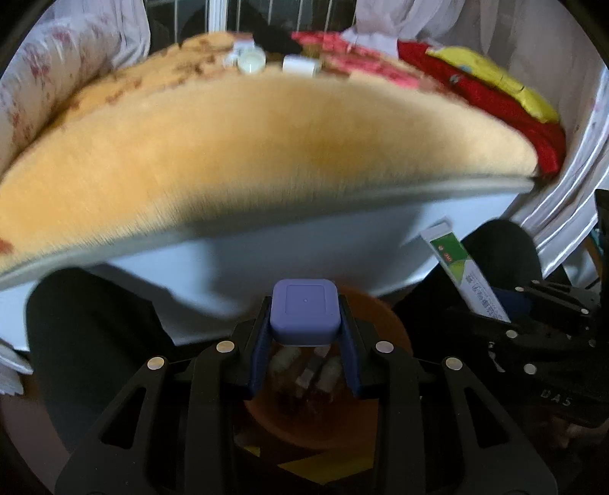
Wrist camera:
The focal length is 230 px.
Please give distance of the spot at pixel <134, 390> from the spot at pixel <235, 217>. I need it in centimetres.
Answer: Around 12.2 cm, point to point.
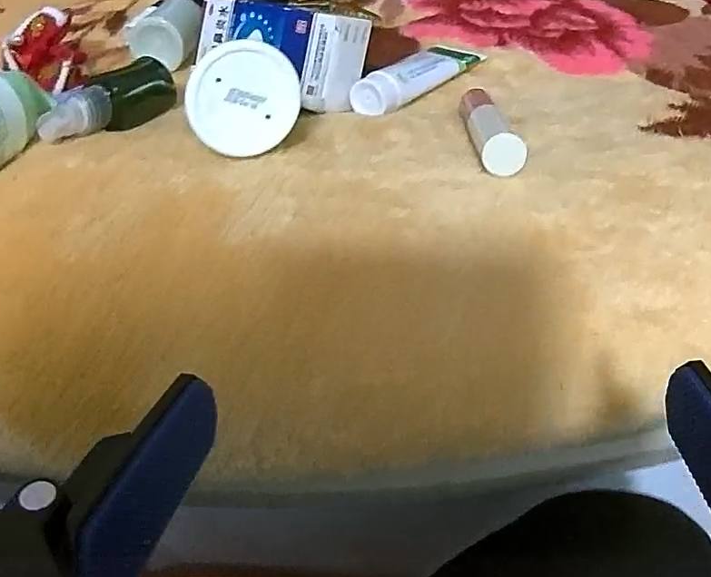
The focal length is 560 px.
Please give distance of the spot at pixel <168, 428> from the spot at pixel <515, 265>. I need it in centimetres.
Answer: Around 12.0 cm, point to point.
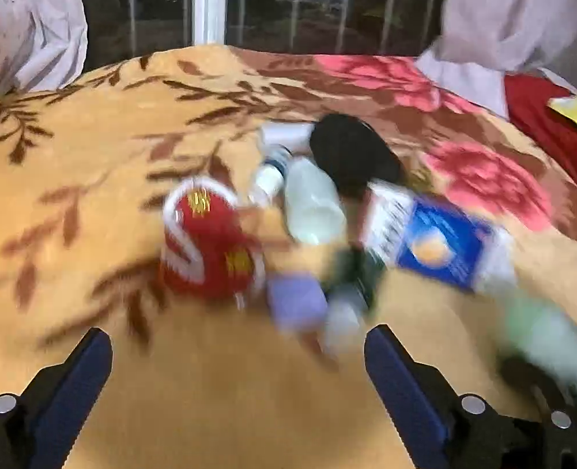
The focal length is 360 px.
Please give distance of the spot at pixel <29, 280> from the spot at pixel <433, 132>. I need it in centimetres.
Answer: Around 49.7 cm, point to point.
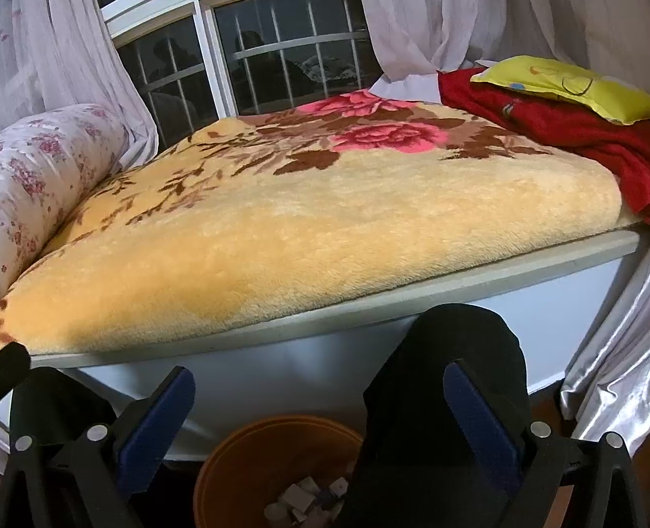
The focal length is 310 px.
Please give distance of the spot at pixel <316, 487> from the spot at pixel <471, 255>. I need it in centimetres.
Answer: Around 47.7 cm, point to point.
